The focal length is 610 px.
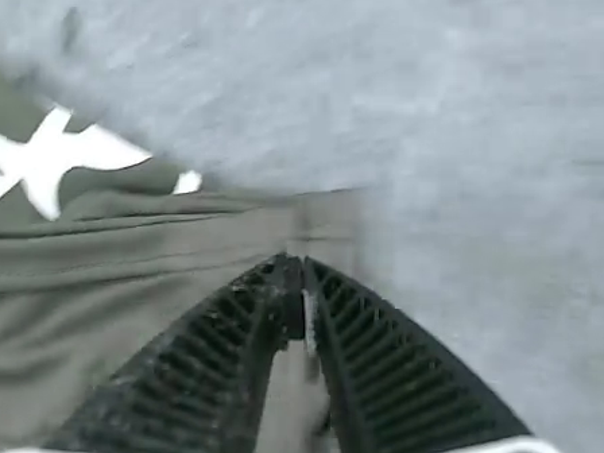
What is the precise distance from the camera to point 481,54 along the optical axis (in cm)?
24.1

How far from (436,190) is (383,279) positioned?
0.041m

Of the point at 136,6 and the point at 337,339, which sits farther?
the point at 136,6

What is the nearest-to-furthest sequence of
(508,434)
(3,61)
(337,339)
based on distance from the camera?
(508,434) < (337,339) < (3,61)

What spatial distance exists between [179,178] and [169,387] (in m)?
0.139

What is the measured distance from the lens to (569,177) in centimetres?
25.0

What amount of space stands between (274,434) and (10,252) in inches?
4.46

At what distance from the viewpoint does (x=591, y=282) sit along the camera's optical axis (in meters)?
0.253

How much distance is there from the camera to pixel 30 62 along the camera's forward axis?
21.9cm

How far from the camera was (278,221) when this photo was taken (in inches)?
9.10

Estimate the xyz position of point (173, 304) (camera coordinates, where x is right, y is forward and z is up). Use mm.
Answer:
(-46, 227, -28)

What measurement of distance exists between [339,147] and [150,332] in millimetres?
97

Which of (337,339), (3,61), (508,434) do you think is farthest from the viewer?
(3,61)

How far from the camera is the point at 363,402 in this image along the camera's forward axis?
0.094 m

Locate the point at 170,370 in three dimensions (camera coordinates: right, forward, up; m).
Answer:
(-0.020, 0.099, -0.022)

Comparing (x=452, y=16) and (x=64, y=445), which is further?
(x=452, y=16)

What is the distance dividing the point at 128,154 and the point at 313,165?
2.64 inches

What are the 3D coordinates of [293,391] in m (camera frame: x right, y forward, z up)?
(-0.003, 0.233, -0.061)

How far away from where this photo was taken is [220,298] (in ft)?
0.388

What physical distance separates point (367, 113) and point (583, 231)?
105 millimetres

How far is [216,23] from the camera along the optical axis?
22.7cm

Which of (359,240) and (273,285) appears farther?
(359,240)

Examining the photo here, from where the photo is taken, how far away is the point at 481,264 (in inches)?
9.61
